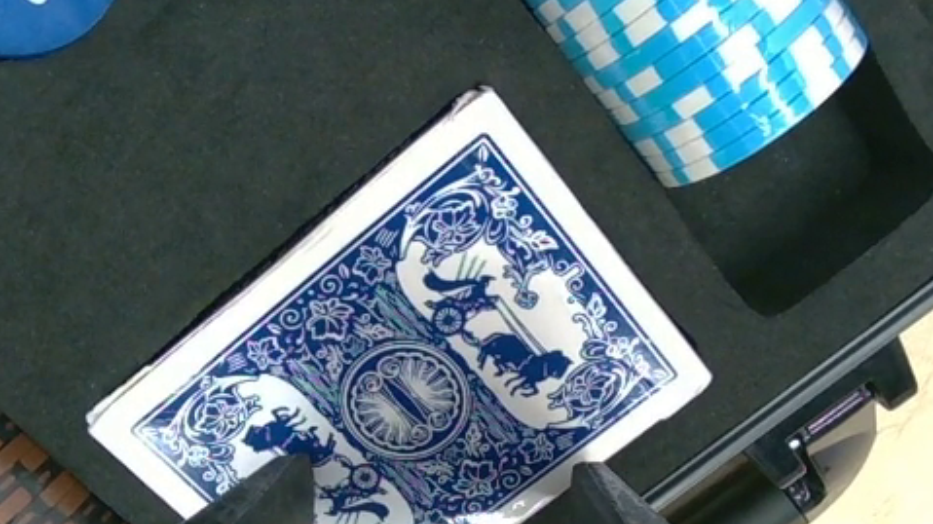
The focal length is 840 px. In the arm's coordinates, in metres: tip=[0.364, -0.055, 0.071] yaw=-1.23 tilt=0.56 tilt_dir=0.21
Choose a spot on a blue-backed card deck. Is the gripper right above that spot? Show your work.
Blue-backed card deck: pixel (450, 355)
Going straight down, the gripper lands at: (440, 466)
Error right in the image ≈ 0.002 m
Error up in the image ≈ 0.021 m
Image right, in the arm's axes = (cos(yaw), sin(yaw)) = (cos(-1.23), sin(-1.23)) = (0.334, -0.942)
Image up, in the arm's axes = (-sin(yaw), cos(yaw)) = (0.942, 0.334)
Move = error right * image right + error up * image up = 0.002 * (0.334, -0.942) + 0.021 * (0.942, 0.334) = (0.020, 0.005) m
Goal = tip + move = (0.364, -0.055) + (0.020, 0.005) = (0.384, -0.050) m
Distance to move = sqrt(0.020^2 + 0.005^2) = 0.021 m
Lined up (within 0.02 m)? 0.021 >= 0.02, so no
